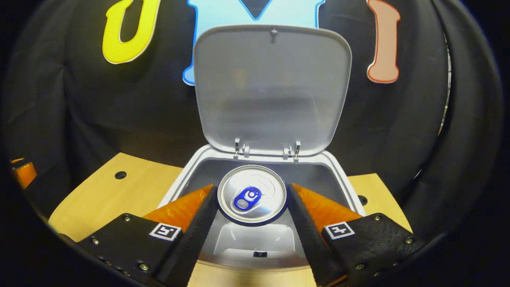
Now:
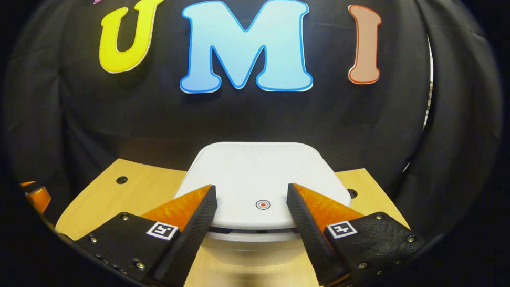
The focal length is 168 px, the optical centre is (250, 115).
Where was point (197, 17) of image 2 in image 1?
[203, 5]
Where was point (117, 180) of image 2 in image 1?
[116, 175]
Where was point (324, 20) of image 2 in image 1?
[342, 12]
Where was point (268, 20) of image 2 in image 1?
[281, 9]
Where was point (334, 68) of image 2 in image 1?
[351, 64]
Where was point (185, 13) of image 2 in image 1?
[190, 1]
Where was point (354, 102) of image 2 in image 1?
[371, 102]
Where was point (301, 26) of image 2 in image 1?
[317, 17]
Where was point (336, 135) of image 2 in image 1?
[351, 137]
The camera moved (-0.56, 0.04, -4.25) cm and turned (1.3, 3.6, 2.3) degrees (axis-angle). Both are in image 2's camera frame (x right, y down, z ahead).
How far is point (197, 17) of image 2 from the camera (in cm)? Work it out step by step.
In image 1: (203, 5)
Lens distortion: too large to triangulate
Depth ≈ 36.5 cm
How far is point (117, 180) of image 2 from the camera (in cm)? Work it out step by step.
In image 1: (116, 175)
Lens distortion: too large to triangulate
Depth ≈ 45.1 cm
